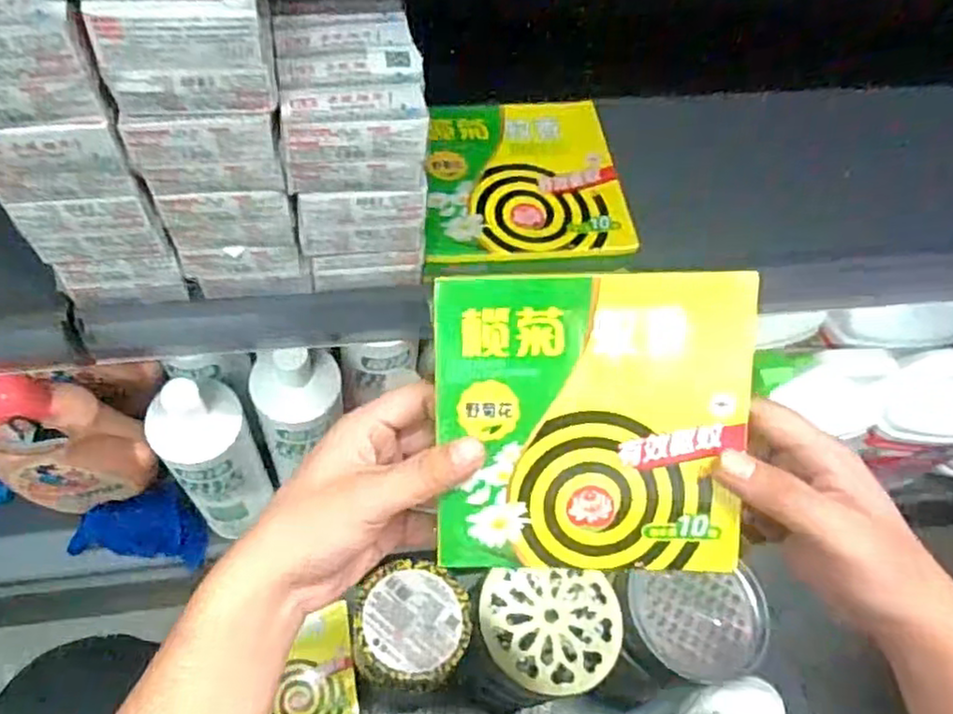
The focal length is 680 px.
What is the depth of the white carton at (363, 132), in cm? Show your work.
Opposite edges: (280, 138), (427, 138)
True span ≈ 7.2 cm
Apparent span = 427 − 280 = 147 px
Distance = focal length × true span ÷ apparent span = 680 × 7.2 ÷ 147 = 33.3 cm
